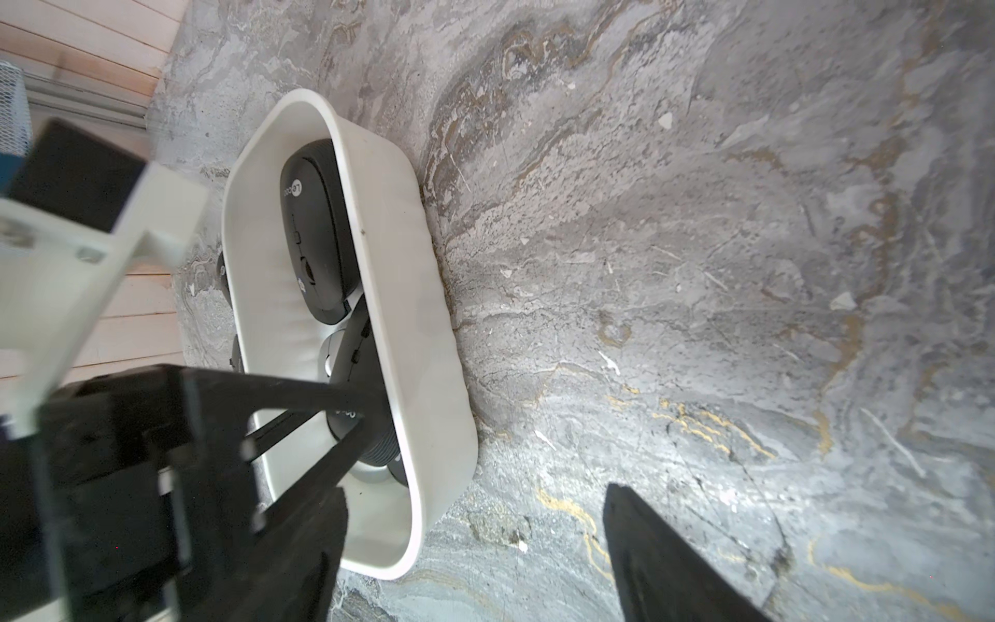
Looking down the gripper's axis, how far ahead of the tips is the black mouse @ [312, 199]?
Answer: about 14.2 centimeters
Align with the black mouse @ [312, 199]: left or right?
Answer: left
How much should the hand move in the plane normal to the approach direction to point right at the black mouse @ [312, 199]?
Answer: left: 9.7 centimeters; up: 5.0 centimeters
